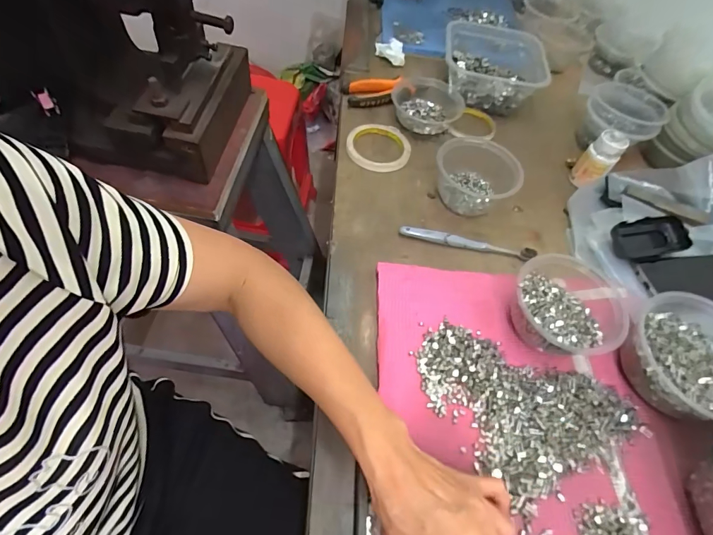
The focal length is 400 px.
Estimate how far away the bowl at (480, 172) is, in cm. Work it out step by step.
Opposite edges: (437, 177), (524, 177)
Physical size parallel to the image plane ≈ 12.3 cm
Size in pixels = 524 - 437 = 87 px
Distance from the camera = focal length · physical size / size in pixels = 400 · 12.3 / 87 = 56.6 cm
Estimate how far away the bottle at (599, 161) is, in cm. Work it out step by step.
Opposite edges: (622, 132), (576, 186)
Physical size parallel to the image plane ≈ 10.6 cm
Size in pixels = √((622 - 576)² + (186 - 132)²) = 71 px
Distance from the camera = focal length · physical size / size in pixels = 400 · 10.6 / 71 = 59.7 cm
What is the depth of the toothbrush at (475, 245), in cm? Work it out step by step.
Opposite edges: (398, 230), (535, 255)
Physical size parallel to the image plane ≈ 18.3 cm
Size in pixels = √((535 - 398)² + (255 - 230)²) = 139 px
Distance from the camera = focal length · physical size / size in pixels = 400 · 18.3 / 139 = 52.7 cm
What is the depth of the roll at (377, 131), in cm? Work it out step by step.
Opposite edges: (345, 148), (411, 148)
Physical size parallel to the image plane ≈ 10.1 cm
Size in pixels = 411 - 345 = 66 px
Distance from the camera = focal length · physical size / size in pixels = 400 · 10.1 / 66 = 61.2 cm
